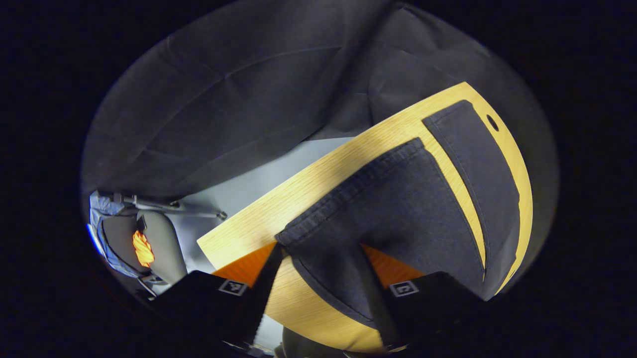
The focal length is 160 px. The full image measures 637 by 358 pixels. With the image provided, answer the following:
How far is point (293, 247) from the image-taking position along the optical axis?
155 millimetres

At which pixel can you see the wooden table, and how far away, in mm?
[278,208], 164 mm

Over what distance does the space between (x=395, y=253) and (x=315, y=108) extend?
67.1 cm

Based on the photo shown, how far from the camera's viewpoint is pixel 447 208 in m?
0.16

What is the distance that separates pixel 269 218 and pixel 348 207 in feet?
0.28

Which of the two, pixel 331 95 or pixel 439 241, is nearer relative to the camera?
pixel 439 241

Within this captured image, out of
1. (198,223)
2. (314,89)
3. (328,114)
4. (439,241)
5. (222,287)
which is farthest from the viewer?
(198,223)

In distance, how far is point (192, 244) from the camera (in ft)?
3.29

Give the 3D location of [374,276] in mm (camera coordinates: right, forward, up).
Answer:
(41, 89, -76)

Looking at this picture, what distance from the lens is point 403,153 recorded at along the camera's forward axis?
0.17m

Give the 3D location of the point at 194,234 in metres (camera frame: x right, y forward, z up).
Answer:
(-1.071, 1.014, -0.527)

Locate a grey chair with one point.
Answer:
(159,243)

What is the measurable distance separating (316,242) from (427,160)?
17.7 cm

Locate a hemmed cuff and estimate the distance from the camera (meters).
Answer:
(343, 199), 0.163 meters

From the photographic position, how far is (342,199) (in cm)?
16.3

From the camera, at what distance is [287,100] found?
0.52 meters

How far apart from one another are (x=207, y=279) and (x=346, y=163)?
0.569 feet

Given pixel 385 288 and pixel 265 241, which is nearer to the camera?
pixel 385 288

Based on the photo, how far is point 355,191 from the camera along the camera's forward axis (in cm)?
16.4

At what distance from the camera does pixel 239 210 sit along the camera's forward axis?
1005 mm
